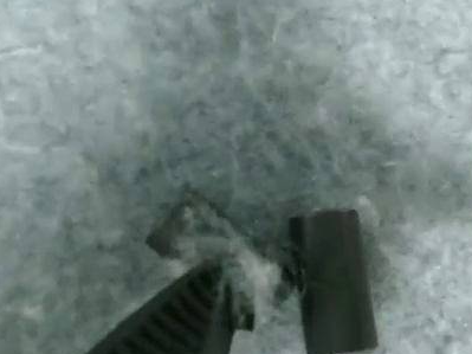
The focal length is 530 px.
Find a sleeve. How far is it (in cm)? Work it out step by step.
Location: (333, 282)
Edges: (323, 211), (343, 353)
Apparent size = sqrt((343 - 323)^2 + (353 - 211)^2) = 143 px
Real size: about 3.2 cm
Depth = focal length * real size / apparent size = 530 * 3.2 / 143 = 11.9 cm
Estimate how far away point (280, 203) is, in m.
0.139
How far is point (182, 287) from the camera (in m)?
0.105
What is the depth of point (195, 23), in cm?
14.4
